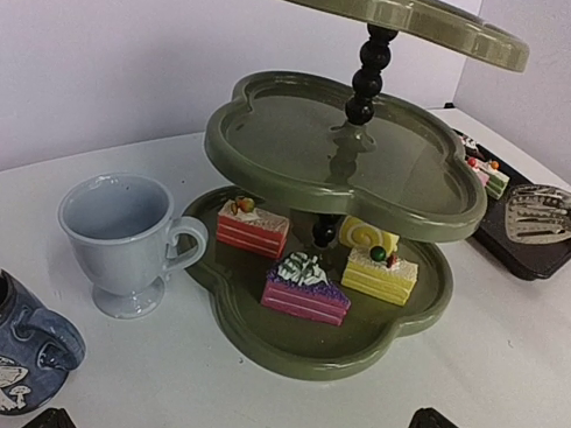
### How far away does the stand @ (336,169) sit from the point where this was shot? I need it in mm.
265 mm.

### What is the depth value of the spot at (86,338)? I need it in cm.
27.9 cm.

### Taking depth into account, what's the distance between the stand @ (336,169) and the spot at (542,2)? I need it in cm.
77.7 cm.

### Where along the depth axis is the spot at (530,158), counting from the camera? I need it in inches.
29.3 in.

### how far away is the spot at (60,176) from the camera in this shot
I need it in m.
0.446 m.

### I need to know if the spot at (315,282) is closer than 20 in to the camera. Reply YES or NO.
YES.

